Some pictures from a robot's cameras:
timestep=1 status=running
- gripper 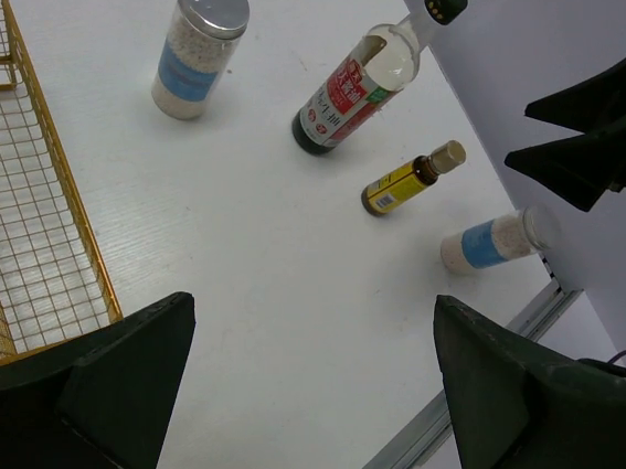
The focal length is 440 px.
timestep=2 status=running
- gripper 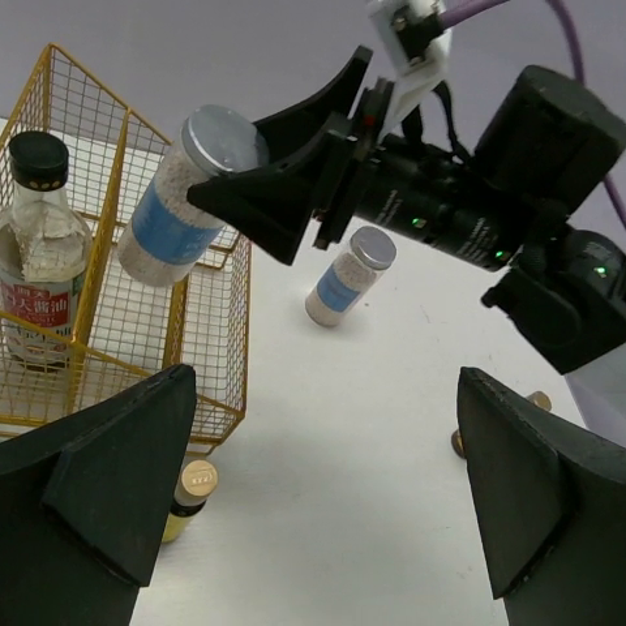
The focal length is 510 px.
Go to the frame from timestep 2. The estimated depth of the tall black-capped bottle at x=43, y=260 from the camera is 35 centimeters.
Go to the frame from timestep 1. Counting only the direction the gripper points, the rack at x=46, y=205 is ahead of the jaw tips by 20 centimeters.
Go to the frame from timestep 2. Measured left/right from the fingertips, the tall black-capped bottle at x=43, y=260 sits 20 centimeters to the left.
